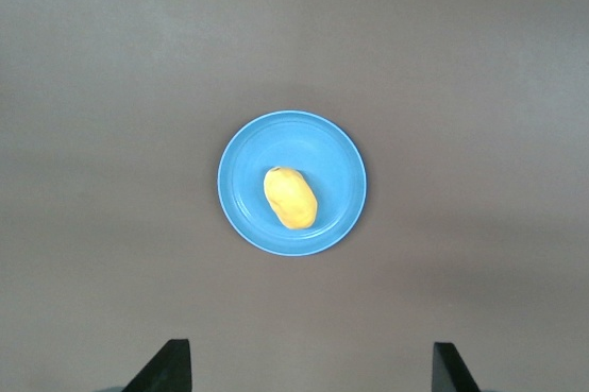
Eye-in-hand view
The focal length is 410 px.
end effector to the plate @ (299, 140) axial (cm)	40.5
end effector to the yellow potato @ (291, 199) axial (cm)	36.3
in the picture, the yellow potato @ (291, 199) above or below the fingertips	above
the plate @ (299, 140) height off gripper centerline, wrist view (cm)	9.5 up
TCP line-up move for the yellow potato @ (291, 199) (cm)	5.0 to the left; 2.1 up
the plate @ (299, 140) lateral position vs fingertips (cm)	4.4 to the left
